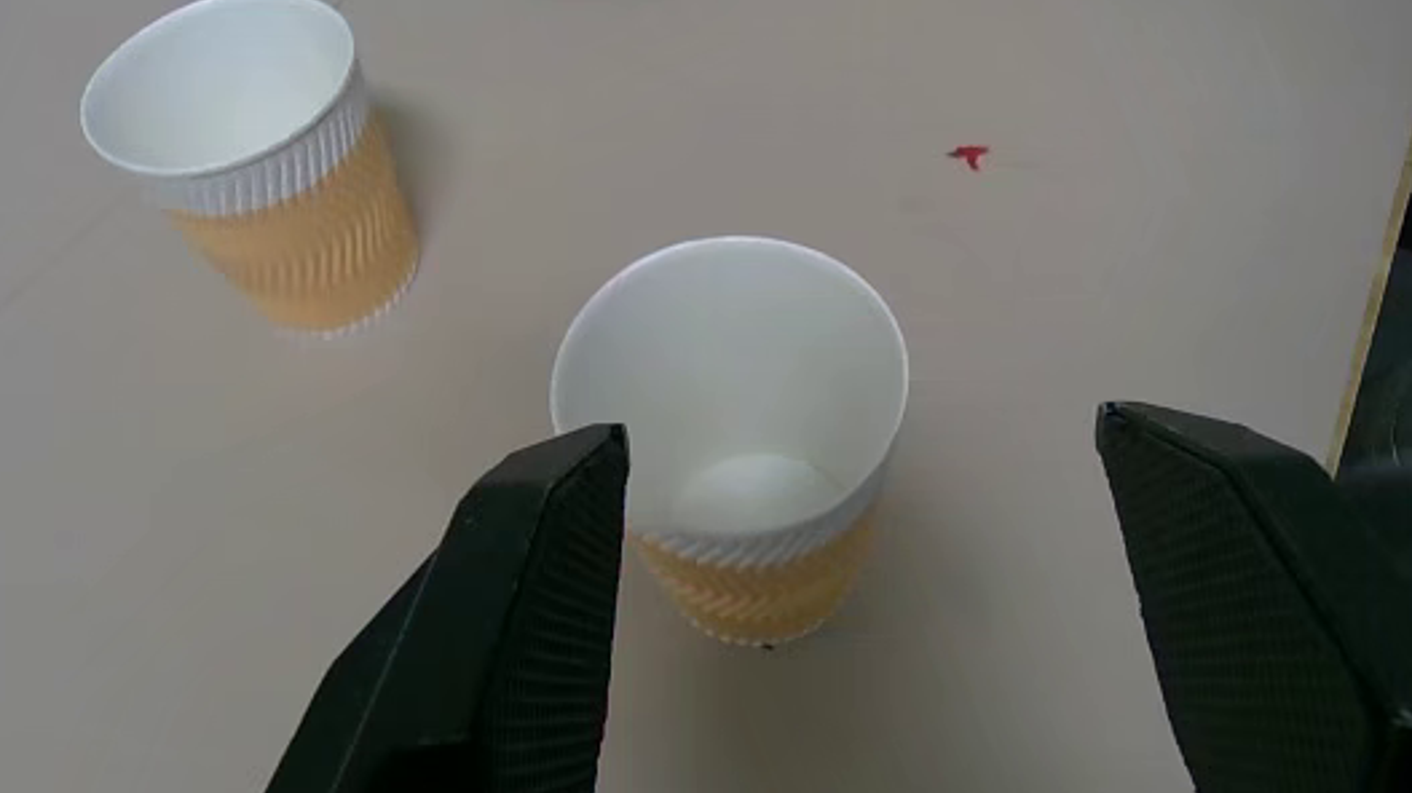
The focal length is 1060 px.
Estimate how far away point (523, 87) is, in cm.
37.2
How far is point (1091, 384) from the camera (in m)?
0.286
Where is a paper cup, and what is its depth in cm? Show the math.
Pixel: (242, 116)
Edges: (157, 23), (411, 272)
Size in the image = sqrt((411 - 157)^2 + (272 - 23)^2) = 356 px
Physical size ≈ 9.4 cm
Distance from the camera = focal length * physical size / size in the image = 1060 * 9.4 / 356 = 28.0 cm
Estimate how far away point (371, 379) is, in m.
0.306
